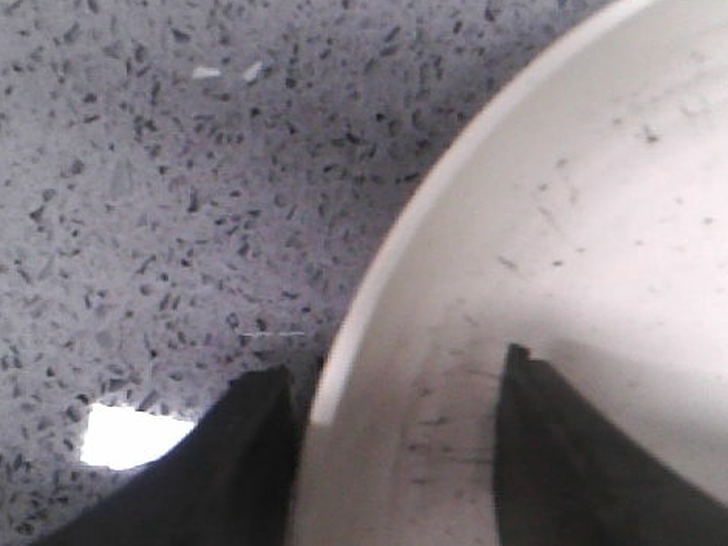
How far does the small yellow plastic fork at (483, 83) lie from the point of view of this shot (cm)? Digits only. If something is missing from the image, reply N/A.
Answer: N/A
At which pixel can you see the worktop, and how far away, in cm? If something is missing from the image, reply N/A.
Answer: (99, 136), 13.1 centimeters
At which pixel can you see a plate, and how far away, in cm? If something is missing from the image, reply N/A.
Answer: (637, 293), 12.7 centimeters
